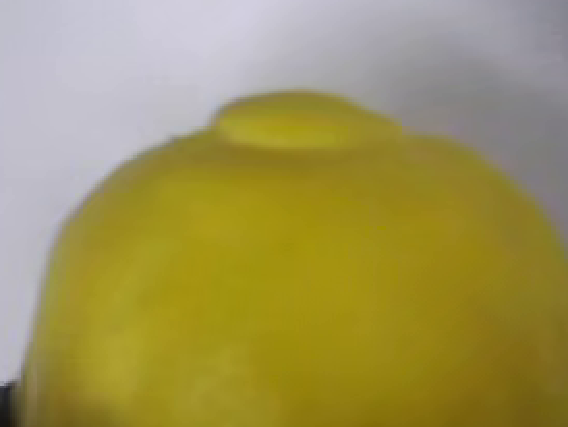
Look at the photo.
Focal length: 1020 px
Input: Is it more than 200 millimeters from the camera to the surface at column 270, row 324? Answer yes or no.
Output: No.
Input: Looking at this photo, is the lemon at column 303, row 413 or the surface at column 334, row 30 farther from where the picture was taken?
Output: surface at column 334, row 30
